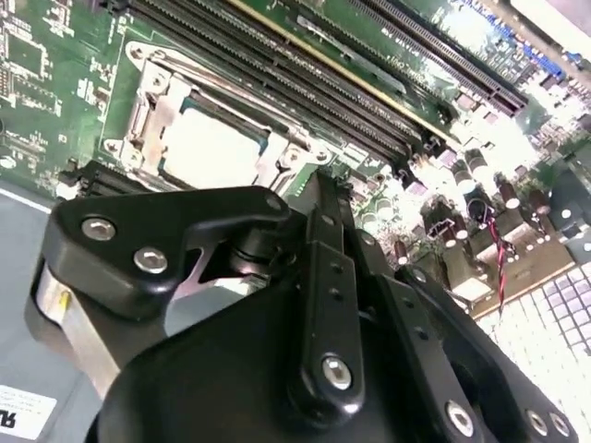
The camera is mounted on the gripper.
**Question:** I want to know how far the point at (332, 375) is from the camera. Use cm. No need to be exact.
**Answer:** 6 centimetres

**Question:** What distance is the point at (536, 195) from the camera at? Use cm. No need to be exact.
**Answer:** 18 centimetres

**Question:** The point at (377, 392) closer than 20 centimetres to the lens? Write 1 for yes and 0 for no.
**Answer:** 1

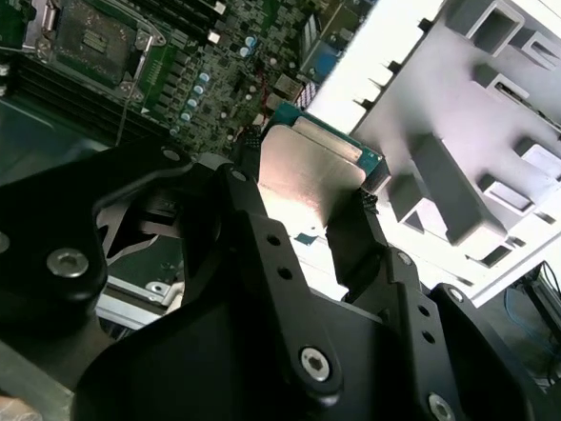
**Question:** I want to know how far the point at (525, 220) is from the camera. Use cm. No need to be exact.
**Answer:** 42 centimetres

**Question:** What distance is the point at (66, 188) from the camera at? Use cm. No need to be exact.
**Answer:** 8 centimetres

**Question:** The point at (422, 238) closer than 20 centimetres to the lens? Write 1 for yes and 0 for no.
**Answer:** 0

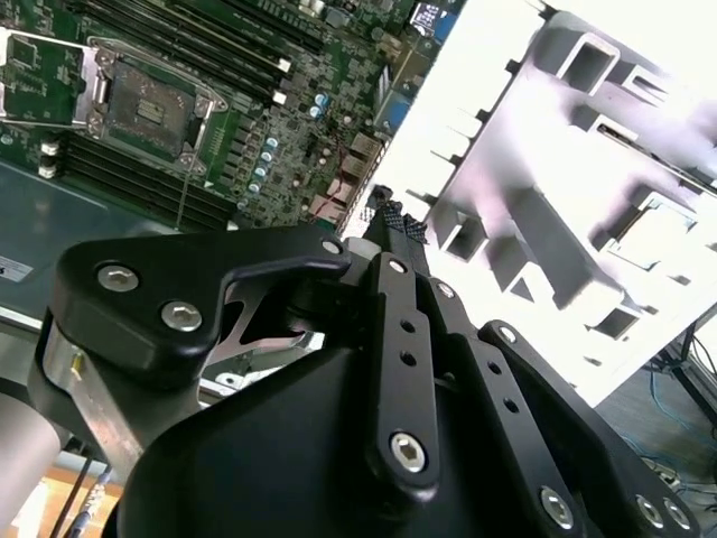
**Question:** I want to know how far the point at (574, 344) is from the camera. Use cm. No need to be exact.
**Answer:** 47 centimetres

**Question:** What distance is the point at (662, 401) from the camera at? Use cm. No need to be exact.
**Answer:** 163 centimetres

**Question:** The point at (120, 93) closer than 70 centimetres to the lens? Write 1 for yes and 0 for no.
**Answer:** 1

